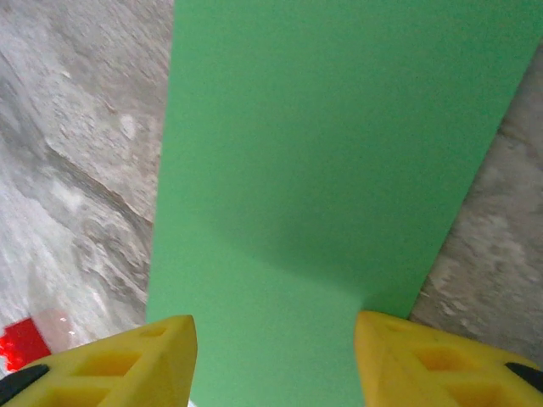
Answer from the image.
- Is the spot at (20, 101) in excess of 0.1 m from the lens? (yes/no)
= Yes.
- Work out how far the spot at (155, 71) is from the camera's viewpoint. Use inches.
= 5
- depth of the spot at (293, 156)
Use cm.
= 9
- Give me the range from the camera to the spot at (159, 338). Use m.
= 0.07
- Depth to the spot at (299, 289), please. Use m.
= 0.10
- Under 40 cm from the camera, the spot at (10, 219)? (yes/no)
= Yes.
